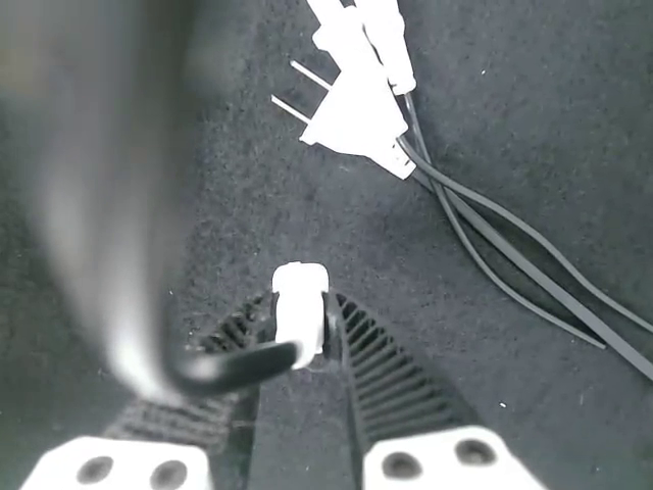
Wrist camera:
Roughly how far is pixel x=566, y=410 from pixel x=420, y=111 in the actual scene? (in millimetres) Number only.
136
Pixel x=509, y=283 vs pixel x=181, y=430: is the first one nearer the camera? Answer yes or no.
No
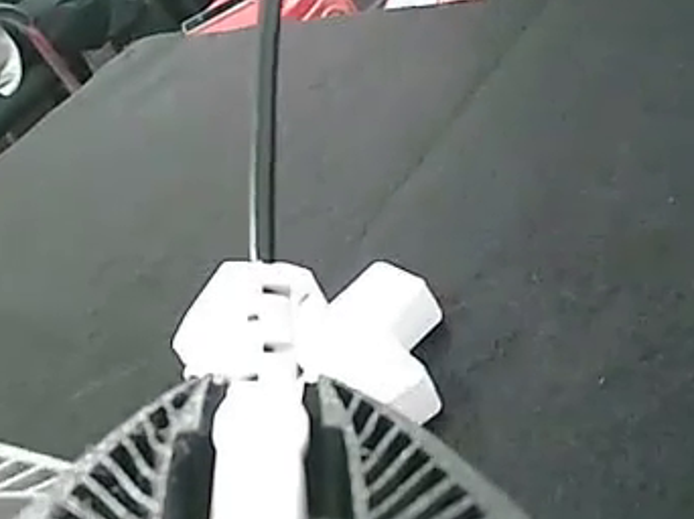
Roughly how far is pixel x=479, y=15 from pixel x=453, y=303 in the actual scene? (in millimetres) Number only.
261
Pixel x=479, y=15 vs pixel x=453, y=303: is the first one nearer the camera? Answer yes or no.
No
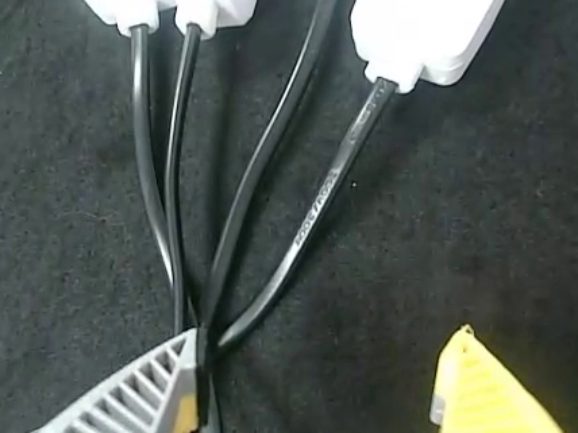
Roughly how far is pixel x=205, y=274 from pixel x=347, y=74 in the actual scene? (in millimetres) Number only.
65
Pixel x=308, y=390 vs pixel x=18, y=85: is the first one nearer the camera? Answer yes or no.
Yes
